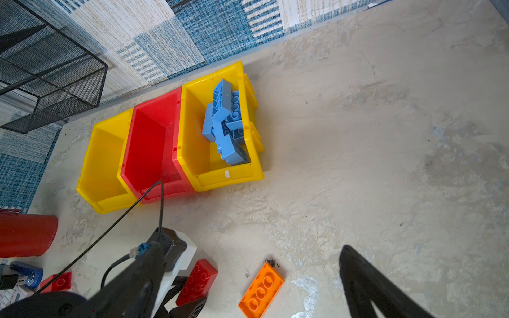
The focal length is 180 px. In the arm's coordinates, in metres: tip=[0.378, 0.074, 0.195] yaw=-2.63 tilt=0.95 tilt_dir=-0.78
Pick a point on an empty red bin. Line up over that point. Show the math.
Empty red bin: pixel (150, 143)
Going straight down, the gripper lands at: (299, 251)
Error right in the picture ~ -0.280 m
Error up in the picture ~ 0.187 m
Picture right, in the arm's axes = (cos(yaw), sin(yaw)) = (cos(-2.63), sin(-2.63)) = (-0.872, -0.490)
Picture up, in the arm's axes = (-sin(yaw), cos(yaw)) = (0.490, -0.872)
Move = error right * picture right + error up * picture up = -0.280 * (-0.872, -0.490) + 0.187 * (0.490, -0.872) = (0.336, -0.026) m
Goal = tip + move = (0.378, 0.074) + (0.336, -0.026) = (0.714, 0.048) m
Distance to move = sqrt(0.336**2 + (-0.026)**2) = 0.337 m
Lined up before moving (within 0.02 m)? 0.337 >= 0.02, so no
